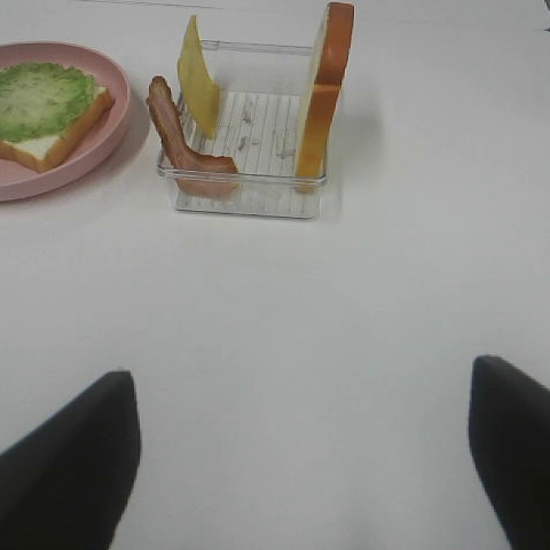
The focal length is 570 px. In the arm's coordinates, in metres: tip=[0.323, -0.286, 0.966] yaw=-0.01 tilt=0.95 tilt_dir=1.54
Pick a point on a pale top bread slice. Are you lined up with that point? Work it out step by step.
Pale top bread slice: at (39, 154)
Spot straight below the gripper: (272, 549)
Error right in the image ≈ -0.198 m
Error up in the image ≈ 0.295 m
Image right, in the arm's axes = (cos(yaw), sin(yaw)) = (cos(-0.01), sin(-0.01)) = (1.000, -0.010)
Image up, in the arm's axes = (-sin(yaw), cos(yaw)) = (0.010, 1.000)
Move = error right · image right + error up · image up = -0.198 · (1.000, -0.010) + 0.295 · (0.010, 1.000) = (-0.195, 0.297) m
Goal = tip + move = (0.323, -0.286) + (-0.195, 0.297) = (0.128, 0.011) m
Distance to move = √((-0.195)² + 0.297²) = 0.355 m
Lined up (within 0.02 m)? 0.355 ≥ 0.02, so no
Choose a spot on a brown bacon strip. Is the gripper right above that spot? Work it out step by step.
Brown bacon strip: at (164, 111)
Spot straight below the gripper: (272, 549)
Error right in the image ≈ -0.089 m
Error up in the image ≈ 0.295 m
Image right, in the arm's axes = (cos(yaw), sin(yaw)) = (cos(-0.01), sin(-0.01)) = (1.000, -0.010)
Image up, in the arm's axes = (-sin(yaw), cos(yaw)) = (0.010, 1.000)
Move = error right · image right + error up · image up = -0.089 · (1.000, -0.010) + 0.295 · (0.010, 1.000) = (-0.086, 0.296) m
Goal = tip + move = (0.323, -0.286) + (-0.086, 0.296) = (0.237, 0.010) m
Distance to move = √((-0.086)² + 0.296²) = 0.308 m
Lined up (within 0.02 m)? 0.308 ≥ 0.02, so no
